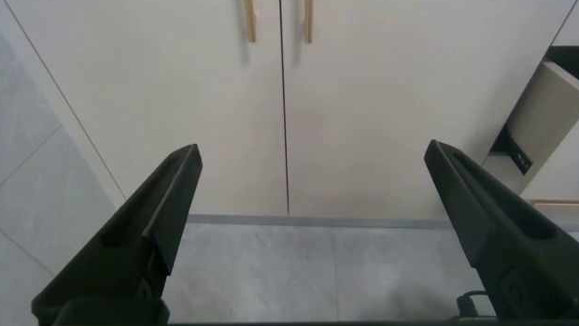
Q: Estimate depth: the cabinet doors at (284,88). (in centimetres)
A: Seen from the camera, the cabinet doors at (284,88) lies at a depth of 50.6 centimetres.
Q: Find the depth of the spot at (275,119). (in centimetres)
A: Relative to the camera, the spot at (275,119) sits at a depth of 55.1 centimetres.
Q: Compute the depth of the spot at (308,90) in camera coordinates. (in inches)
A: From the lens, the spot at (308,90) is about 20.0 inches away.
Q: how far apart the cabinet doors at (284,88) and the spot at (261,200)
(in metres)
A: Going straight from the cabinet doors at (284,88) to the spot at (261,200) covers 0.300 metres.
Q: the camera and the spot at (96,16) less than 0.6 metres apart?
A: yes
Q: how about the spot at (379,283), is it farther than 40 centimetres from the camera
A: yes
